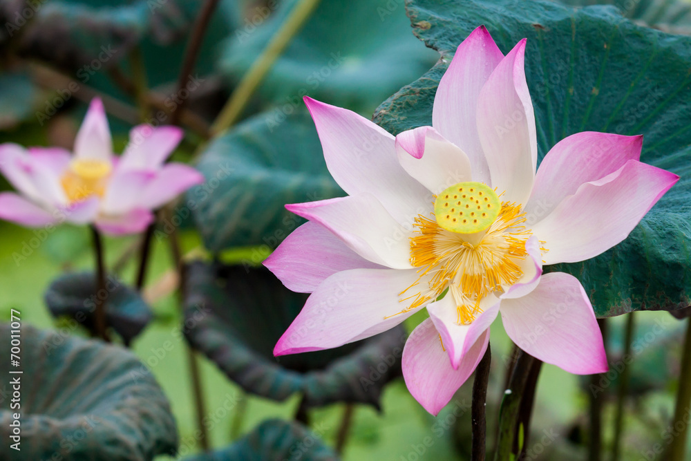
The estimated width of the yellow seed pod at x=467, y=207 is 0.03 m.
Relative to the camera, the blooming lotus flower at x=461, y=229 sits at a depth of 0.41 m.
The real-world width of the blooming lotus flower at x=461, y=229 is close to 0.18 m.
The pink petal at x=509, y=127 lies at roughly 0.41 m from the camera.
